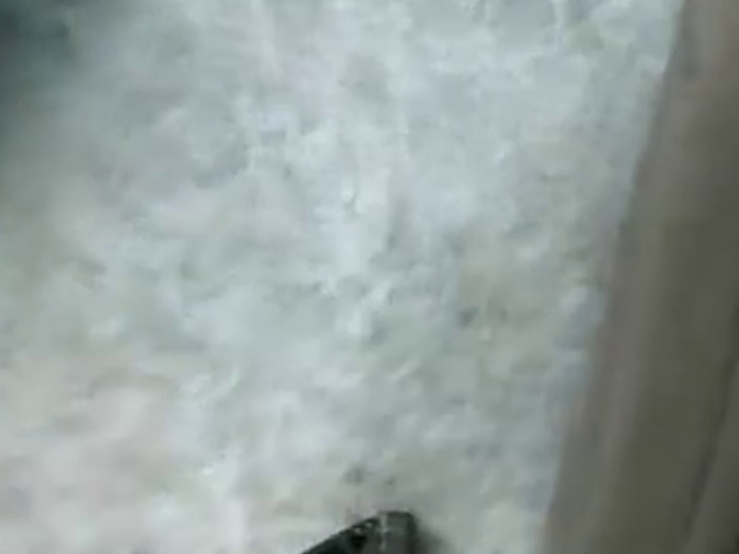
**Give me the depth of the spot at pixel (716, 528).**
0.11 m

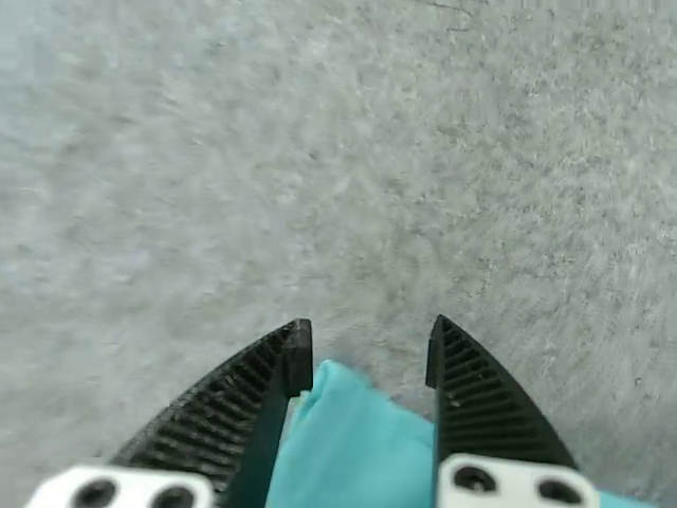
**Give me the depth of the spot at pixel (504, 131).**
0.21 m

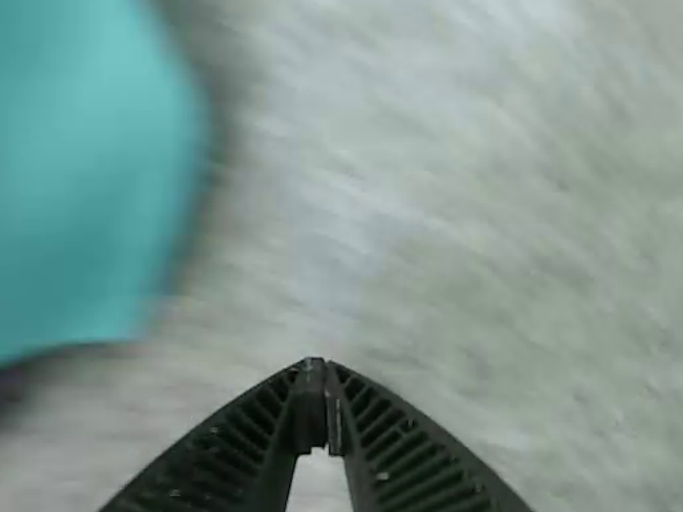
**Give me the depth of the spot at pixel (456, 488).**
0.09 m

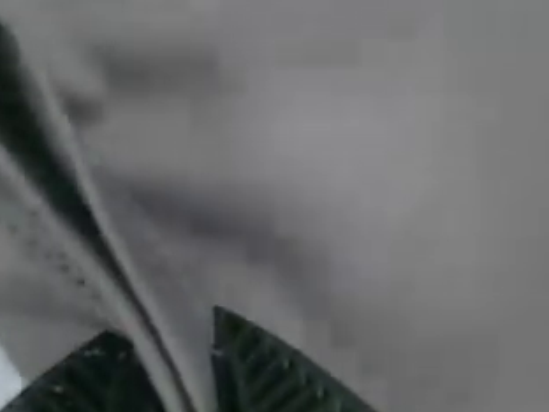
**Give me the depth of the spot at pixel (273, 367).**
0.11 m

